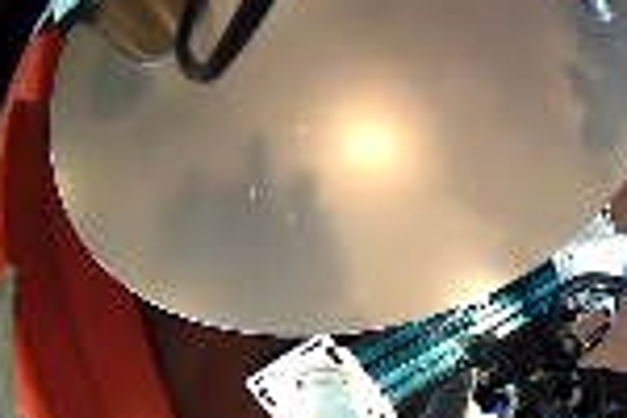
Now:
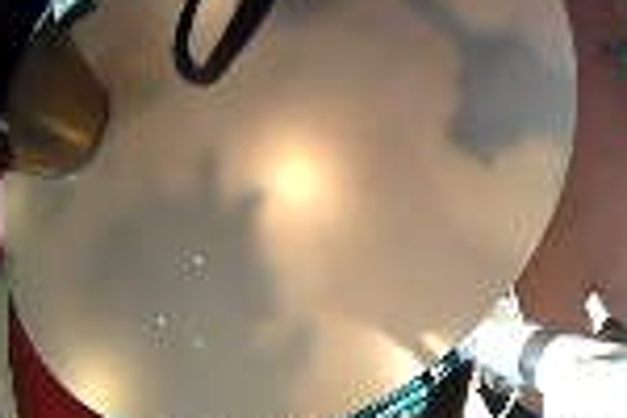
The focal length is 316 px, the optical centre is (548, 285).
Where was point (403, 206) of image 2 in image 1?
[513, 100]
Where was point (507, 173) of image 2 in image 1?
[609, 83]
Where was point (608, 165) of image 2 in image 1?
out of view
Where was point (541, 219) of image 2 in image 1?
out of view
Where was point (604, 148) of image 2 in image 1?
out of view
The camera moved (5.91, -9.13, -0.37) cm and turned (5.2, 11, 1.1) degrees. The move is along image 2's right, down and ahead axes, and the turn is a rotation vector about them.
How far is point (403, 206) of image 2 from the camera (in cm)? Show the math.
Match in image 1: (513, 100)
Lens distortion: too large to triangulate
Estimated depth ~ 33.9 cm
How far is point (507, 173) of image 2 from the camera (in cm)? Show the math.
Match in image 1: (609, 83)
Lens distortion: too large to triangulate
Estimated depth ~ 43.6 cm
